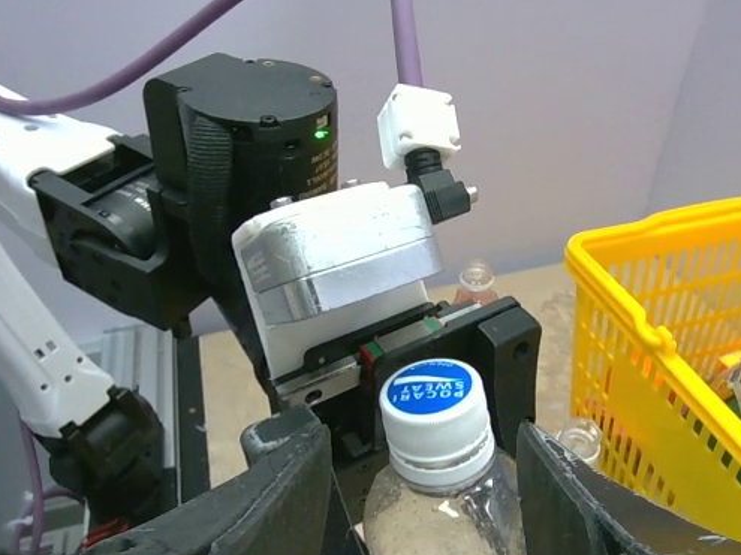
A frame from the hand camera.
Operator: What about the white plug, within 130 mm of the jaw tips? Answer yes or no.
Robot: Yes
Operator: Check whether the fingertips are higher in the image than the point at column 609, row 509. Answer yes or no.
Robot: Yes.
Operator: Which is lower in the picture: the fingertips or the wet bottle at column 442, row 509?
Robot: In the picture, the wet bottle at column 442, row 509 appears lower than the fingertips.
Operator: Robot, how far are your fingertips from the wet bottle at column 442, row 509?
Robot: About 30 mm straight-line.
